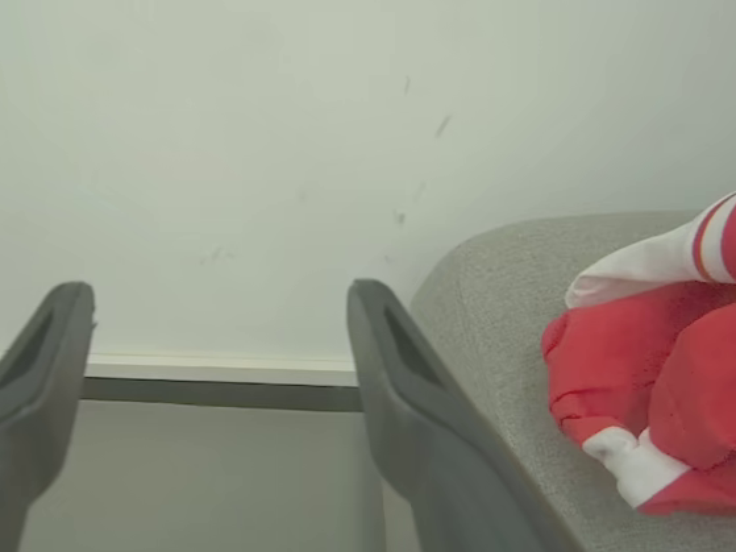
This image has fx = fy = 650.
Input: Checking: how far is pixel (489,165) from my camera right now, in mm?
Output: 575 millimeters.
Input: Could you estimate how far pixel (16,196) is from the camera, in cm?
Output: 57.6 centimeters, roughly.
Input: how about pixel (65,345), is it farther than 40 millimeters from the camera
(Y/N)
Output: Y.
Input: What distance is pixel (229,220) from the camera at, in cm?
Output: Pixel (229,220) sits about 59.7 centimeters away.
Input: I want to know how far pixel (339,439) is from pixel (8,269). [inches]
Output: I get 15.9 inches.
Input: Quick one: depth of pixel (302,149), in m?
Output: Looks like 0.561 meters.
